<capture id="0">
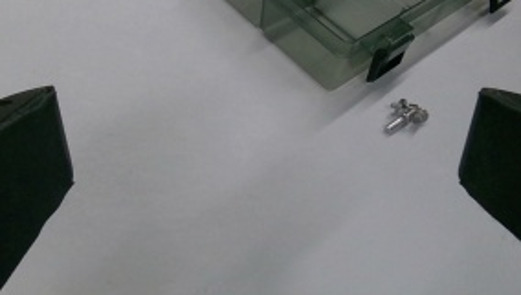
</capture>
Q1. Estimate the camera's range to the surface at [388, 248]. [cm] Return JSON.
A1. {"estimate_cm": 18.8}

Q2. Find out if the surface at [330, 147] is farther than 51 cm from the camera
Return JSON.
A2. {"estimate": false}

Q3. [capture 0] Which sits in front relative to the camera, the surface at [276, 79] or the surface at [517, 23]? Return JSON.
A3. {"estimate": "surface at [276, 79]"}

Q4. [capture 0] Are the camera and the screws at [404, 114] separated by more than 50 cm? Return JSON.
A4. {"estimate": false}

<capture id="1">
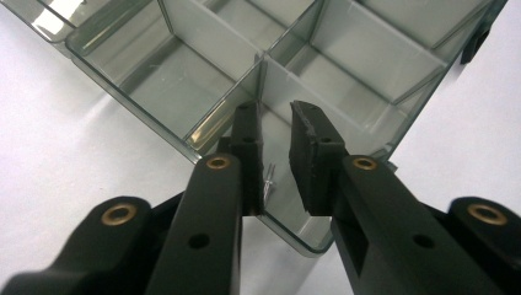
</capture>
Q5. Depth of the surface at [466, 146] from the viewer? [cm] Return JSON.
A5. {"estimate_cm": 15.1}

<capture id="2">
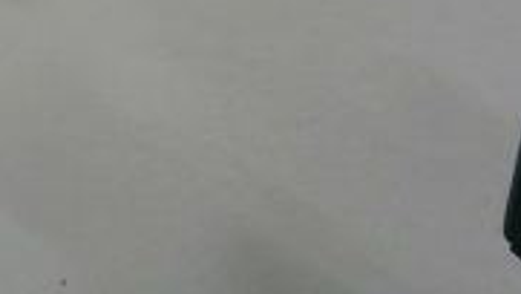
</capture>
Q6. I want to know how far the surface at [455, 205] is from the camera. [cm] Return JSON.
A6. {"estimate_cm": 16.7}

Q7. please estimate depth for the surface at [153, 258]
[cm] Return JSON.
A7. {"estimate_cm": 15.8}

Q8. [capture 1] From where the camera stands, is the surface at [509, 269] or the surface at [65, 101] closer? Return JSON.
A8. {"estimate": "surface at [509, 269]"}

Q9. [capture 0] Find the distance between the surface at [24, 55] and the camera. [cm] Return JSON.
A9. {"estimate_cm": 22.6}

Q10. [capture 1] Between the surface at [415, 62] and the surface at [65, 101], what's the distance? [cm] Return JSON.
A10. {"estimate_cm": 17.7}

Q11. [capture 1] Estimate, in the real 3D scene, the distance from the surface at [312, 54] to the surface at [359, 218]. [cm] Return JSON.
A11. {"estimate_cm": 12.0}

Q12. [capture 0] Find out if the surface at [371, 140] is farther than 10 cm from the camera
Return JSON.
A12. {"estimate": true}

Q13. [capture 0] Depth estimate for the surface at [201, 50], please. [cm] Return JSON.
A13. {"estimate_cm": 24.3}

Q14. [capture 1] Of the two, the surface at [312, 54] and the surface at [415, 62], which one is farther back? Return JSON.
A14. {"estimate": "surface at [312, 54]"}

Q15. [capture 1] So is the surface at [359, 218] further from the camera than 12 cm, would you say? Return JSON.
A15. {"estimate": false}

